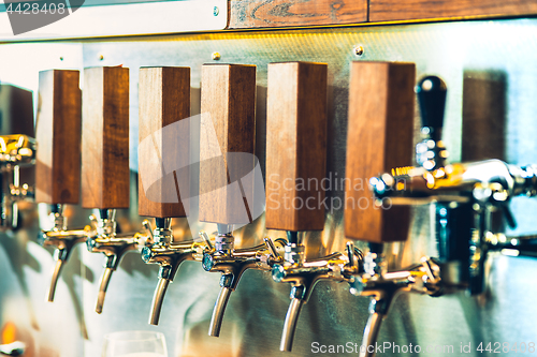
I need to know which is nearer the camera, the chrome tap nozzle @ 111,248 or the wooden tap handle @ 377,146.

the wooden tap handle

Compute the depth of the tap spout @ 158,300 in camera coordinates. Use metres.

about 1.117 m

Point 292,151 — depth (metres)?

about 0.999 m

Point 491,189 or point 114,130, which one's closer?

point 491,189

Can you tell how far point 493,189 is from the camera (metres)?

about 0.850 m

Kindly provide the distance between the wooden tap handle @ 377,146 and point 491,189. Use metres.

about 0.142 m

